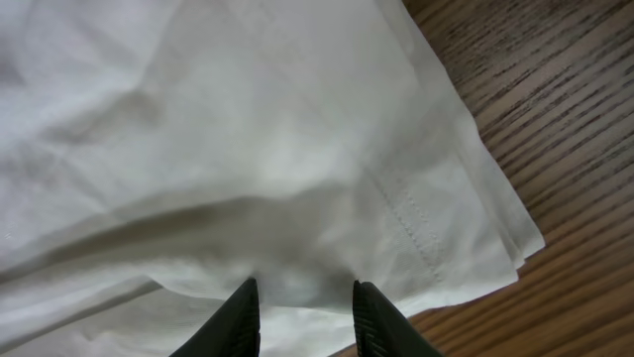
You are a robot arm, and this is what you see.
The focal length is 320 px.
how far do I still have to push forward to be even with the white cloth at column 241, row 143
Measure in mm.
Roughly 19 millimetres ahead of the tips.
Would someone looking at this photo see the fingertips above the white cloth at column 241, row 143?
No.
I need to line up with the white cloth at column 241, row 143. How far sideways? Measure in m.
Approximately 0.022 metres to the left.
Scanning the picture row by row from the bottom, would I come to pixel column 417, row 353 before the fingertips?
Yes.
